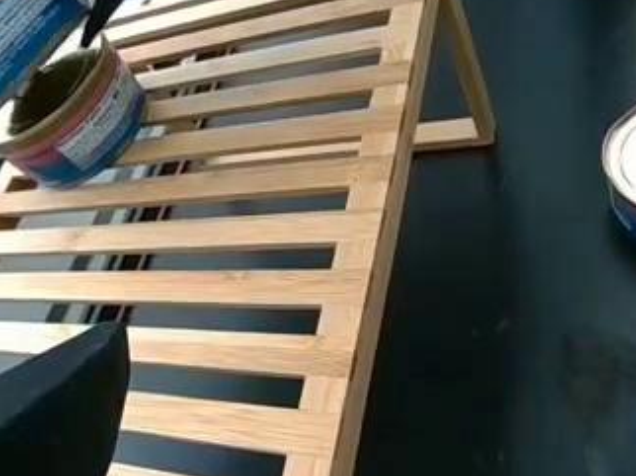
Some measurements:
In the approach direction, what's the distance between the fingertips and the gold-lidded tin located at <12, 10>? 0.206 m.
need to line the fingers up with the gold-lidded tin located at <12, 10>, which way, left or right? Left!
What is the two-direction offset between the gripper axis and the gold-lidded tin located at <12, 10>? Left by 0.135 m; up by 0.053 m.
